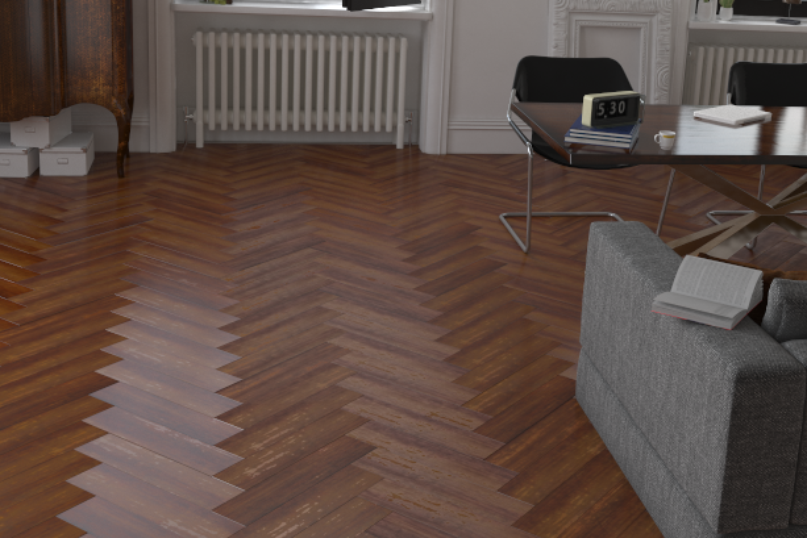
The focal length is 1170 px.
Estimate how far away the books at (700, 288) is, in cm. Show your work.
Endpoints: (652, 310), (761, 272)
Physical span ~ 31.7 cm
Apparent span = sqrt((761 - 652)**2 + (310 - 272)**2) = 115 px
Distance from the camera = focal length * physical span / apparent span = 1170 * 31.7 / 115 = 322.5 cm
